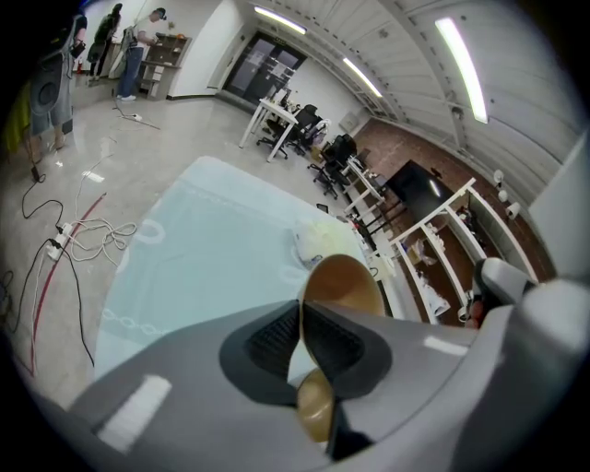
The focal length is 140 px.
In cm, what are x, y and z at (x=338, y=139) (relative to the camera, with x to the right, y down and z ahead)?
(95.0, -218.8, 277.7)

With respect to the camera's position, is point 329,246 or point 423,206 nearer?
point 329,246

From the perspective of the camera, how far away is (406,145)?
2.59m

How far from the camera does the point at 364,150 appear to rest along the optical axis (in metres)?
3.30

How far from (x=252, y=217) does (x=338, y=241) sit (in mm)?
202

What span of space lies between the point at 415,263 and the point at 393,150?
307.8 centimetres

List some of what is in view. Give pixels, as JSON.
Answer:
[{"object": "smaller bowl", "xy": [315, 412]}]

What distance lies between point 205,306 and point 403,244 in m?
2.25

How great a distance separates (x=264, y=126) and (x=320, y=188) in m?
2.41

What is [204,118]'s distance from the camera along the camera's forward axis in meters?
1.72

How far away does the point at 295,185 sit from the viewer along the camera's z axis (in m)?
2.16

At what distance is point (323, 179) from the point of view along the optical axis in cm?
318.7

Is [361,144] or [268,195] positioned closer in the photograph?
[268,195]

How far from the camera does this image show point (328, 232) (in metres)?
0.29

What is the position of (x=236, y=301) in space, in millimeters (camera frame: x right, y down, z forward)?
(-89, 99, 181)

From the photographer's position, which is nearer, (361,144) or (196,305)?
(196,305)

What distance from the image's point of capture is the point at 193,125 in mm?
1423

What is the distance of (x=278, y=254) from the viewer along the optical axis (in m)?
0.28
